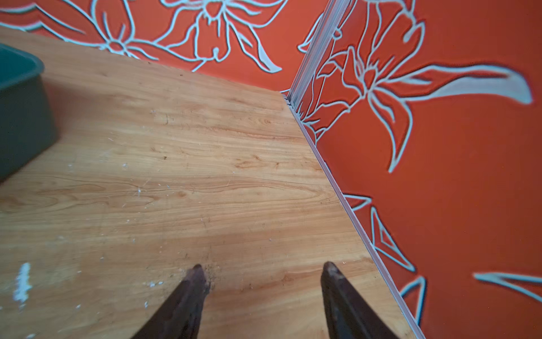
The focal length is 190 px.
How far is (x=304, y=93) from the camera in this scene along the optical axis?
0.579 meters

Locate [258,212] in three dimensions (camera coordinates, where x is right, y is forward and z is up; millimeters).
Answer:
(-9, 264, -63)

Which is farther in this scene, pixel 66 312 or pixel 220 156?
pixel 220 156

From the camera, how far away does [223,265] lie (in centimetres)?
20.5

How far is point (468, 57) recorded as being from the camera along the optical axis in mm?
250

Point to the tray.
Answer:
(20, 117)

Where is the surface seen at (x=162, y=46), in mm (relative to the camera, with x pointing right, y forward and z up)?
(-236, 437, 254)

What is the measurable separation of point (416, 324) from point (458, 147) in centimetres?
25.7

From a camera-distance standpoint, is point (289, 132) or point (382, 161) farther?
point (289, 132)

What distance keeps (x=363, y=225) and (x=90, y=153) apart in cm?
45.8

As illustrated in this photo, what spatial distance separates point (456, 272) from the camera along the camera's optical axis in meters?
0.253

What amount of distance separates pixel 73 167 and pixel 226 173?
6.99 inches

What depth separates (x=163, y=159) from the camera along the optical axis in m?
0.268

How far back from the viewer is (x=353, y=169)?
0.411 meters

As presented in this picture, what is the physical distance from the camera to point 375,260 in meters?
0.278

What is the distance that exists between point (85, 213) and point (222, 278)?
0.502 ft

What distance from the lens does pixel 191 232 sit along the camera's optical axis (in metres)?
0.216

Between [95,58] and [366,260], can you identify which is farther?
[95,58]
